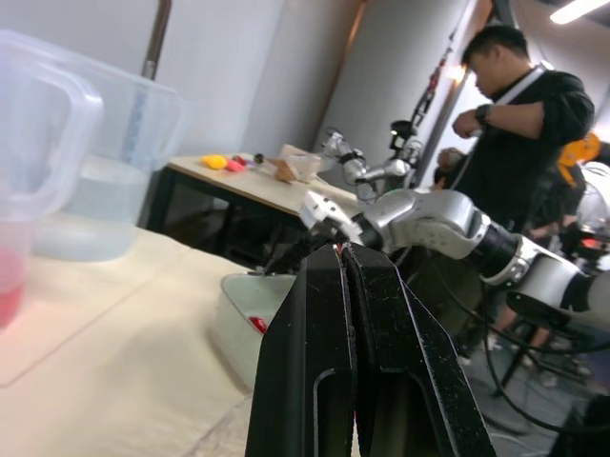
Say how much deeper the surface at x=563, y=122 sits than the surface at x=118, y=205. Answer in a sentence.
How much farther the surface at x=563, y=122 is than the surface at x=118, y=205 from the camera: 39.8 centimeters.
Say the depth of the surface at x=91, y=312. Answer in a sentence.
The photo places the surface at x=91, y=312 at a depth of 42.8 centimeters.
What's the distance from my viewpoint to the surface at x=144, y=89? Answer in a sentence.
The camera is separated from the surface at x=144, y=89 by 48.0 centimeters.
Depth comparison between the surface at x=151, y=131 and the surface at x=388, y=291: which is farther? Answer in a sentence.
Seen from the camera, of the surface at x=151, y=131 and the surface at x=388, y=291 the further one is the surface at x=151, y=131.
What is the Euclidean distance between the surface at x=563, y=122 and the surface at x=388, y=291? Answer in a sentence.
Going straight from the surface at x=563, y=122 to the surface at x=388, y=291 covers 111.5 centimeters.
need distance the surface at x=118, y=205 to the surface at x=144, y=89
Answer in a sentence.
Measured point to point, the surface at x=118, y=205 and the surface at x=144, y=89 are 17.0 centimeters apart.
Compute the depth of the surface at x=182, y=338 in camera coordinates. Answer in a sentence.
The z-distance from the camera to the surface at x=182, y=338 is 43.7 centimeters.
